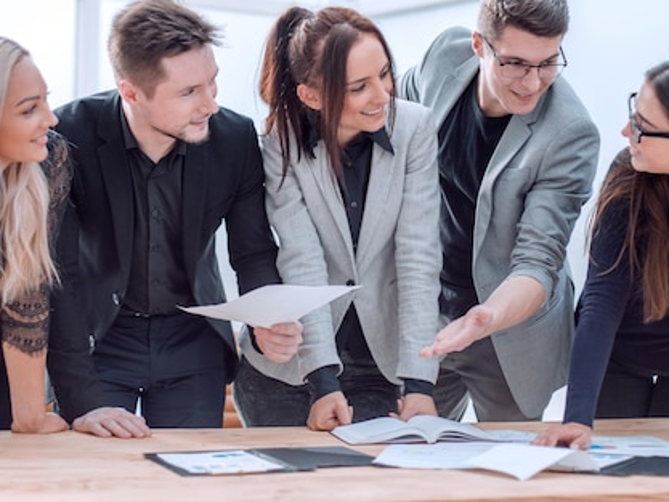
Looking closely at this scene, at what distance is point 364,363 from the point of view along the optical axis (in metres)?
2.81

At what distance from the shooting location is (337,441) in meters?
2.35

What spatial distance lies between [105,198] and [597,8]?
3.48m

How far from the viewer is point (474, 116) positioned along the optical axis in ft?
9.72

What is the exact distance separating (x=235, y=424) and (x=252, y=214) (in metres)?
1.06

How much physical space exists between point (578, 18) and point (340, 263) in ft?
10.9

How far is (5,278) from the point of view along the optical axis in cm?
232

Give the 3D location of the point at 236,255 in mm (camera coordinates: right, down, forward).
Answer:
(-220, 11, 2729)

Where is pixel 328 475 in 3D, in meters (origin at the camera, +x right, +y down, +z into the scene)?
(-0.01, 0.37, 1.98)

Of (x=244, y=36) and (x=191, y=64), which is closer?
(x=191, y=64)

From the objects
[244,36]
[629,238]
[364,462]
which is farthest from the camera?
[244,36]

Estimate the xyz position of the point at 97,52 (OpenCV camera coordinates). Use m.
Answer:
(-1.22, -1.02, 6.22)

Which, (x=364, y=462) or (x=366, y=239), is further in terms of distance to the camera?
(x=366, y=239)

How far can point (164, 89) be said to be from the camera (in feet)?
8.43

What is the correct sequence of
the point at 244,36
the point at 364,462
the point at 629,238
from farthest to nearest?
the point at 244,36
the point at 629,238
the point at 364,462

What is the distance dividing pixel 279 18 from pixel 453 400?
1.06 metres

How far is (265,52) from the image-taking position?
2.76 m

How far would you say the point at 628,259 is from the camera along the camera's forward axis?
2.51 meters

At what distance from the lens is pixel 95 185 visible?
265cm

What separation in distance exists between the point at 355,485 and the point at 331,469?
0.47 feet

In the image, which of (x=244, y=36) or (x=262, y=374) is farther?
(x=244, y=36)

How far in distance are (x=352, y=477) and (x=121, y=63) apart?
44.4 inches

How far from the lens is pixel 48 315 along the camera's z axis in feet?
7.94
